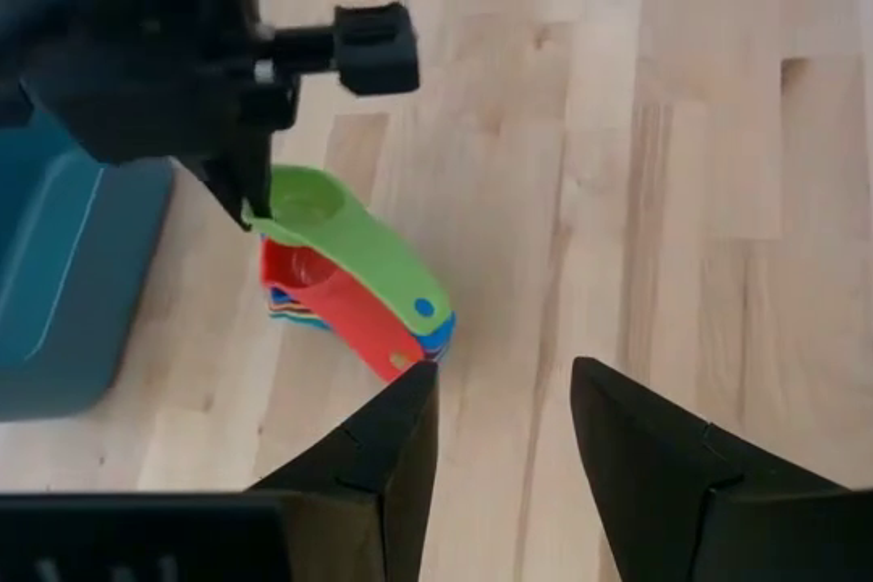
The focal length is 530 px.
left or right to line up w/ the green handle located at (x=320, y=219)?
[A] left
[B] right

[A]

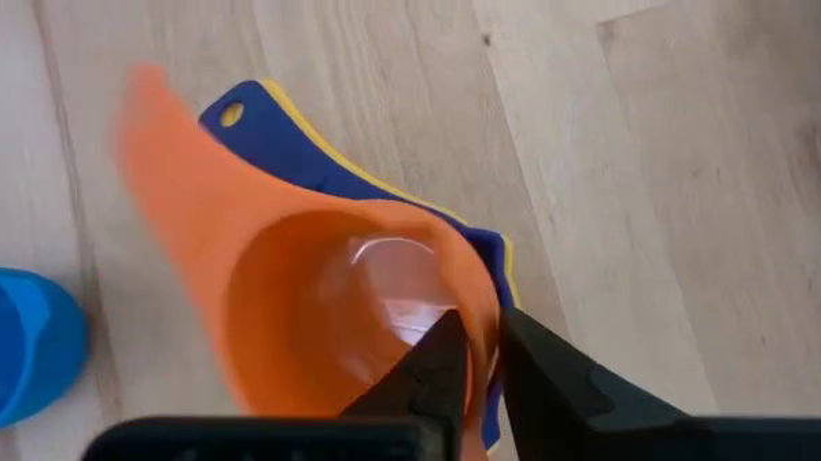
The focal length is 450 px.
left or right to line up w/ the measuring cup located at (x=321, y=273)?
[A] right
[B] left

[B]

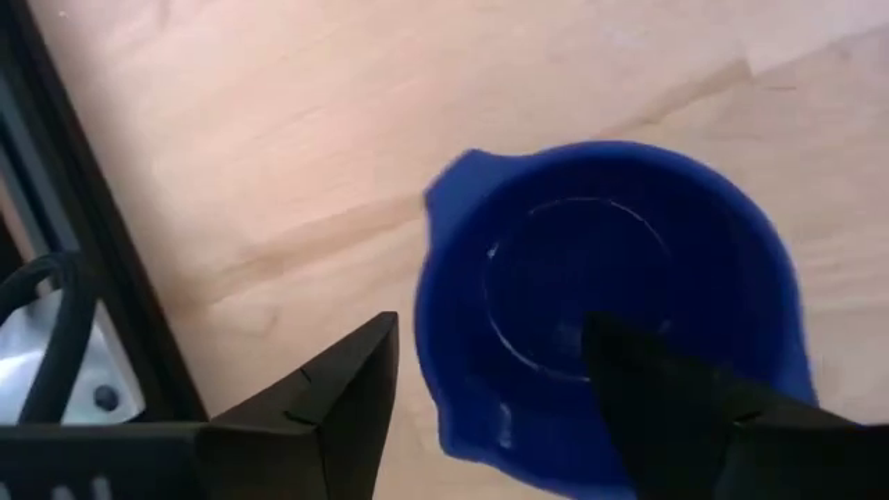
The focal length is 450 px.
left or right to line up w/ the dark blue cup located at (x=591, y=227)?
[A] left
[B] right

[B]

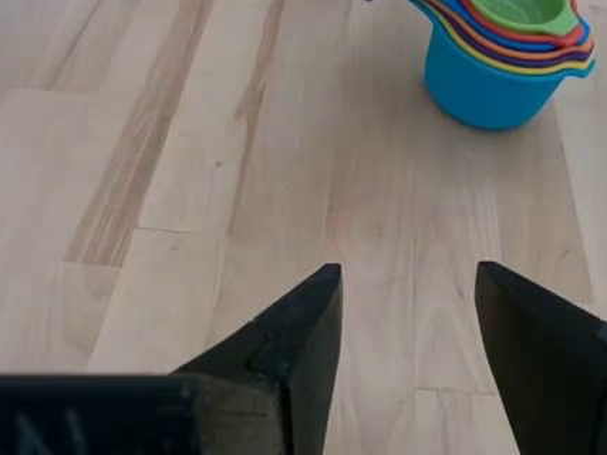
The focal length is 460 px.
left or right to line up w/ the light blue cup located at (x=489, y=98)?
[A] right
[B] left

[A]

